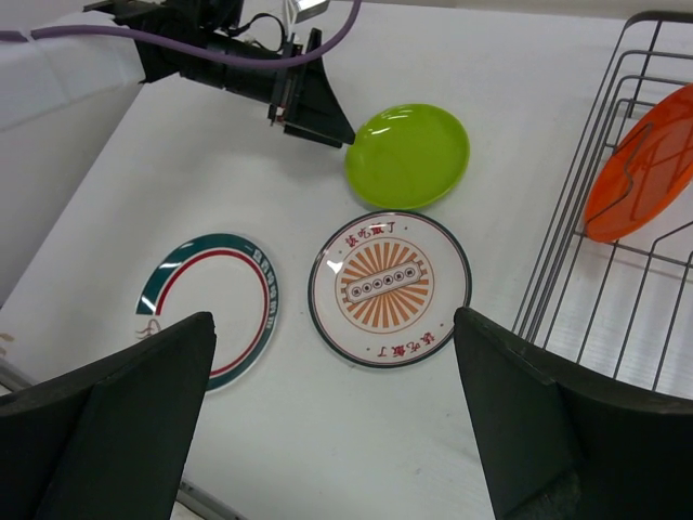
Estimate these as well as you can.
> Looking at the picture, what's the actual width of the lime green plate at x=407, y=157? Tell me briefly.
Maybe 0.148 m.
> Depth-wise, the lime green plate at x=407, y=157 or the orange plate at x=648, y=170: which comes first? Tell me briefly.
The orange plate is nearer.
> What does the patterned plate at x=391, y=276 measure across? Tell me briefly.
Somewhere near 0.177 m.
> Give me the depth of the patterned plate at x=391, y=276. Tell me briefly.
I'd say 0.473 m.
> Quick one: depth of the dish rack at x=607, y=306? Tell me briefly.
0.408 m from the camera.
